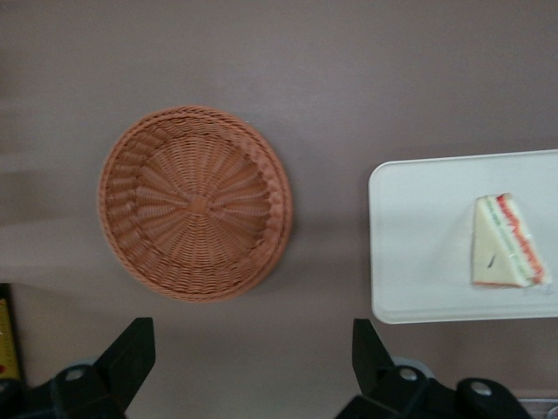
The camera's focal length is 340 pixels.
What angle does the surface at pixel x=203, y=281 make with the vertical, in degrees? approximately 37 deg
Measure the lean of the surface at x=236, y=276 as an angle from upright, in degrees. approximately 34 deg
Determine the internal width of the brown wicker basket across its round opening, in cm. approximately 27.4 centimeters
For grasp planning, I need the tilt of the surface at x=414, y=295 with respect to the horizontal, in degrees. approximately 0 deg
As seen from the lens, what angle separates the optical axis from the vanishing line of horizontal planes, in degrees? approximately 80 deg
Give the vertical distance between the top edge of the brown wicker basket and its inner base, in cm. approximately 4.4 centimeters
